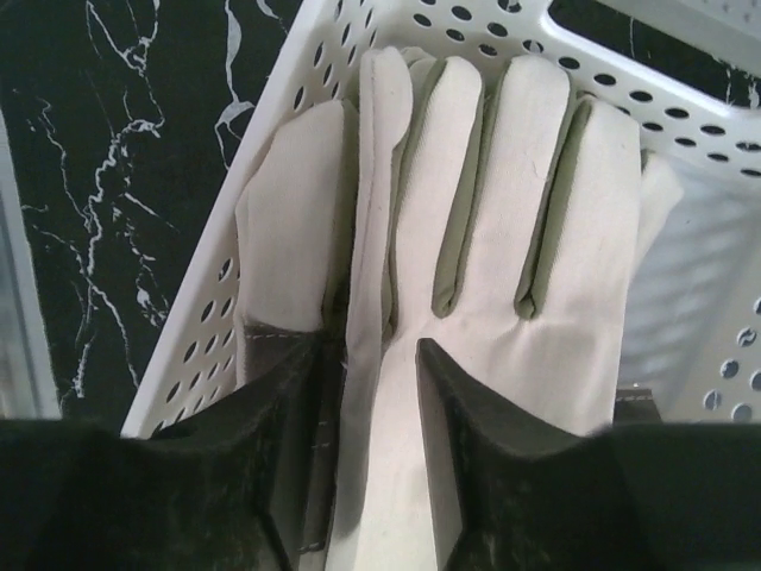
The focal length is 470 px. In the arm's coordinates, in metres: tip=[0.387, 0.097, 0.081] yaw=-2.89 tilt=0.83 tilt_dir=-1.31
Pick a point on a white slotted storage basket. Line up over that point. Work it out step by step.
White slotted storage basket: at (693, 314)
Where the gripper would land: (369, 348)
Offset right in the image ≈ 0.147 m
Offset up in the image ≈ 0.006 m
Image right, in the arm's axes = (cos(yaw), sin(yaw)) = (cos(-2.89), sin(-2.89)) = (-0.969, -0.249)
Image up, in the arm's axes = (-sin(yaw), cos(yaw)) = (0.249, -0.969)
Move = offset right × image right + offset up × image up = 0.147 × (-0.969, -0.249) + 0.006 × (0.249, -0.969) = (-0.141, -0.042) m
New position = tip + move = (0.387, 0.097) + (-0.141, -0.042) = (0.246, 0.055) m
Distance to move = √((-0.141)² + (-0.042)²) = 0.147 m
Lined up before moving (within 0.02 m)? 0.147 ≥ 0.02, so no
